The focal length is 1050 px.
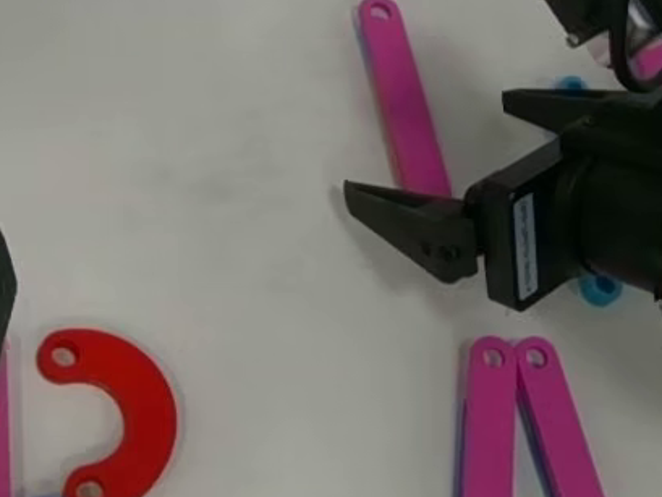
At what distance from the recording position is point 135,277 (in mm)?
398

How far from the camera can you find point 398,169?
17.79 inches

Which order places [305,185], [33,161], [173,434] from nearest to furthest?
1. [173,434]
2. [33,161]
3. [305,185]

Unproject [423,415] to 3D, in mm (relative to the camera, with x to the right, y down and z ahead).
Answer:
(36, 66, 410)

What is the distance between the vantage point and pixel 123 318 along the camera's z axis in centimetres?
39.0

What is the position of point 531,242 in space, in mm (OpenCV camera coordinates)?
(74, -2, 387)

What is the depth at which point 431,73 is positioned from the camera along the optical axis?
48.8 centimetres

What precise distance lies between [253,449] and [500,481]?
96 mm

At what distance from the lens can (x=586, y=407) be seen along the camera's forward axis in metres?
0.434

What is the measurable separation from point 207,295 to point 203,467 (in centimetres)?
6.8

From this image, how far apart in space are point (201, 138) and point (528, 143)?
0.155 m

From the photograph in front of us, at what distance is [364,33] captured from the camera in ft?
1.567

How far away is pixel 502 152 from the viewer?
18.90 inches

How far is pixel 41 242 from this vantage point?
1.290 ft

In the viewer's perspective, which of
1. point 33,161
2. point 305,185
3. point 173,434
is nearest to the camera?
point 173,434

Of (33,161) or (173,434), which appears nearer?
(173,434)

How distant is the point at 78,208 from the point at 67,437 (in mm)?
91

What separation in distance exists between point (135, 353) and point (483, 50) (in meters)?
0.232

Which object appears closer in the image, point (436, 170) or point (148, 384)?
point (148, 384)

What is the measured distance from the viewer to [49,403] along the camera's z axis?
367 millimetres

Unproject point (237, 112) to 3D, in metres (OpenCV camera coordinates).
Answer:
(-0.040, -0.057, 0.446)

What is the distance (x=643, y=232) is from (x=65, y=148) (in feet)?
0.727
